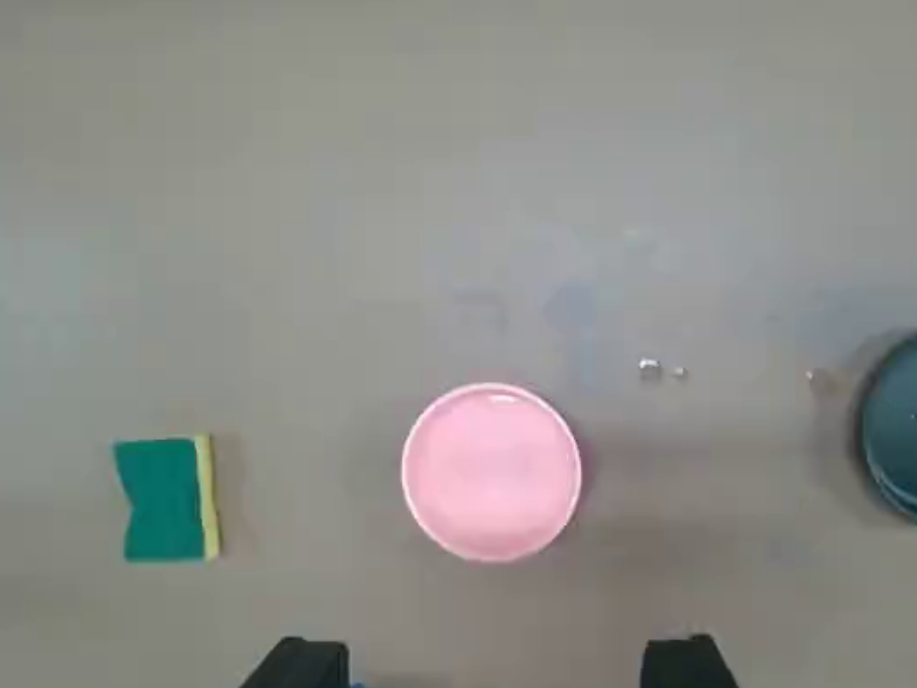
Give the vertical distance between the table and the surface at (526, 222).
0 in.
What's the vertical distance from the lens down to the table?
22 in.
